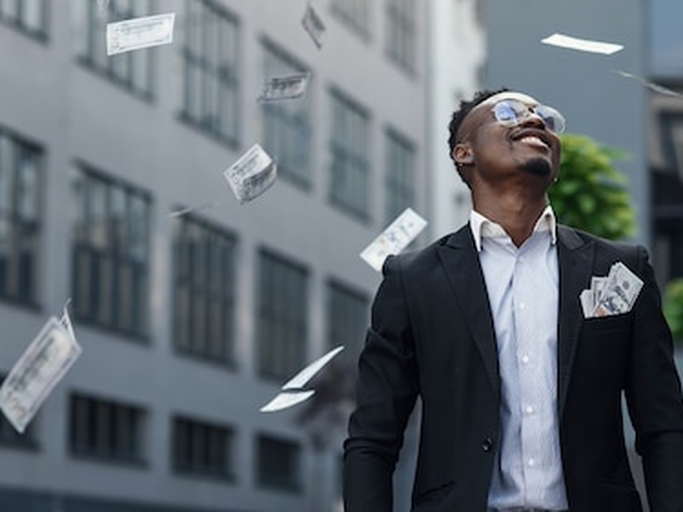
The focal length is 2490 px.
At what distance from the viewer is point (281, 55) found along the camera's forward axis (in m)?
55.7

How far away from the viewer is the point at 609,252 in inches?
207

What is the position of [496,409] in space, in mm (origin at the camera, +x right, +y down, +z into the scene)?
(313, 309, 5040)

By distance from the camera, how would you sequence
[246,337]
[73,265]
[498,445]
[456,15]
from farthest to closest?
[456,15], [246,337], [73,265], [498,445]

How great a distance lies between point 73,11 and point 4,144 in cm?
379

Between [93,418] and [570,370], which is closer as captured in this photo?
[570,370]

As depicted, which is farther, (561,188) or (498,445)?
(561,188)

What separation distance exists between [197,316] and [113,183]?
5.40 meters

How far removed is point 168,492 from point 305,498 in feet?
30.0

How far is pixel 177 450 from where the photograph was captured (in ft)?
165

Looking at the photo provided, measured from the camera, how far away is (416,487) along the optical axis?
5200mm

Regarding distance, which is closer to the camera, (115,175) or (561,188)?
(561,188)

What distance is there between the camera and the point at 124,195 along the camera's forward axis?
47.3 meters

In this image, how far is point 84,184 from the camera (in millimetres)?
45265

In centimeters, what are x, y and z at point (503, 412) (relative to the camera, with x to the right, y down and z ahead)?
(33, 32, 509)

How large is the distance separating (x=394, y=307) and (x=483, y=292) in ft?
0.66

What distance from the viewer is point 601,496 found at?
16.5 feet

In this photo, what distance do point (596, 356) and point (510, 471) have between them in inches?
11.6

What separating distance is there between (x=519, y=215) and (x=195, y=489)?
45788 mm

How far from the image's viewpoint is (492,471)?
5010 mm

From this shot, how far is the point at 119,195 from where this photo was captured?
155ft

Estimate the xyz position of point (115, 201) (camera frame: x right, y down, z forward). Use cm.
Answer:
(-423, -103, 4694)

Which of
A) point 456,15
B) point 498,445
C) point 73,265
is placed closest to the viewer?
point 498,445
